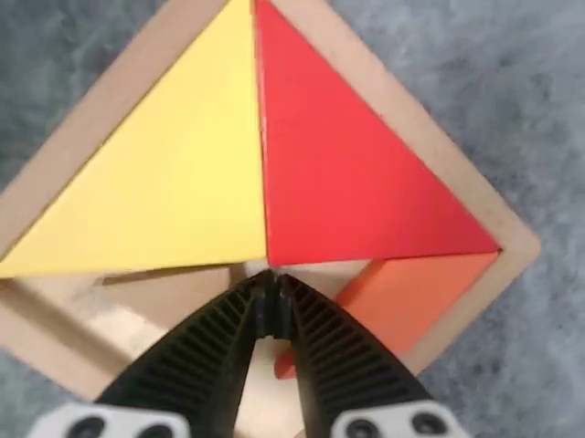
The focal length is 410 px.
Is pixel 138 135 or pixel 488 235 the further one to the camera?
pixel 488 235

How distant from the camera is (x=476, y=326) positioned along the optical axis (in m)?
0.145

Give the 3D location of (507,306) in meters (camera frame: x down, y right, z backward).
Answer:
(0.032, 0.076, -0.145)

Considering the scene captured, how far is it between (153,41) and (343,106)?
0.052m

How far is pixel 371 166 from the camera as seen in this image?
0.120 meters

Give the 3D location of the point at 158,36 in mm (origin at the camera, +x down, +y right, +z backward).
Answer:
(-44, -32, -103)

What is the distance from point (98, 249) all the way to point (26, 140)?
3.4cm

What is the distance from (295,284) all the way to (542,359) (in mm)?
101

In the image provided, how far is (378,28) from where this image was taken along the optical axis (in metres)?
0.118

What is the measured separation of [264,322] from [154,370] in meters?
0.035

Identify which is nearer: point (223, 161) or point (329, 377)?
point (329, 377)

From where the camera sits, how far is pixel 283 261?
0.397ft

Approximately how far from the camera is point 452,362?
147 mm

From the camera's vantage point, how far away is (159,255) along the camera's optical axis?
11.6 centimetres

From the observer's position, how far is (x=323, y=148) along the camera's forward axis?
0.383ft

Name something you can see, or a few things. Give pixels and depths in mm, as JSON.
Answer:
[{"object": "yellow triangle", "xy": [155, 192], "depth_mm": 113}, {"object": "tray", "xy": [55, 319], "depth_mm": 120}]

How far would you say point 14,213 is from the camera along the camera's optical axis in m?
0.107

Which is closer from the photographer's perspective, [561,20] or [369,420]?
[369,420]
